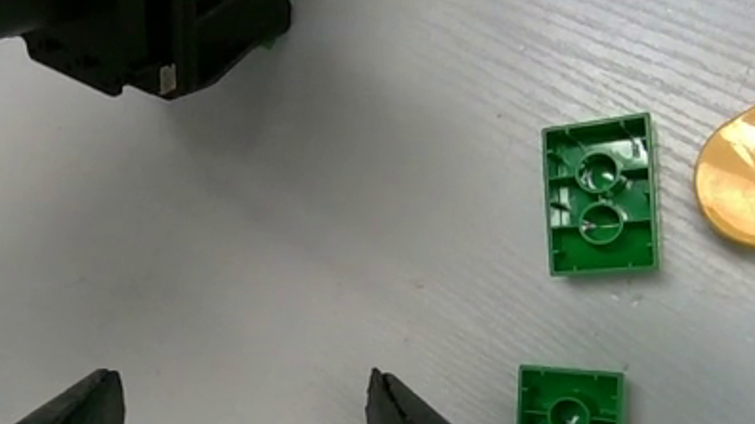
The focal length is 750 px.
the green lego @ column 601, row 180 measured length - 4.7 cm
